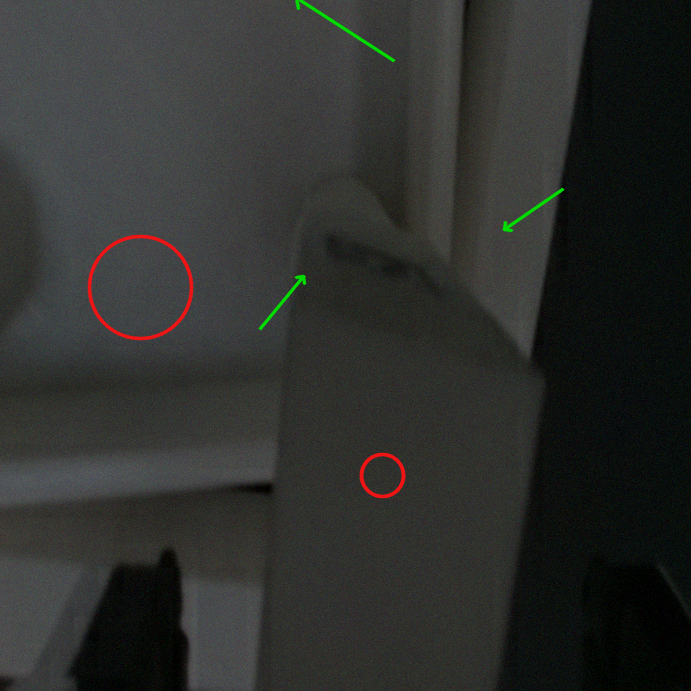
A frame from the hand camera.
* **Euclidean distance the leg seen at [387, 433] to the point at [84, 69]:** 11.5 centimetres
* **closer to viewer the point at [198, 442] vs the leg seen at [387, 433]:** the leg seen at [387, 433]
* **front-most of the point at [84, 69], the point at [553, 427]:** the point at [84, 69]
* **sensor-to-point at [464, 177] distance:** 13.3 centimetres
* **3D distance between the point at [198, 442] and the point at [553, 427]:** 12.3 centimetres
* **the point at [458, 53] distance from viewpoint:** 12.7 centimetres
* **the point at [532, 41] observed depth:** 12.1 centimetres
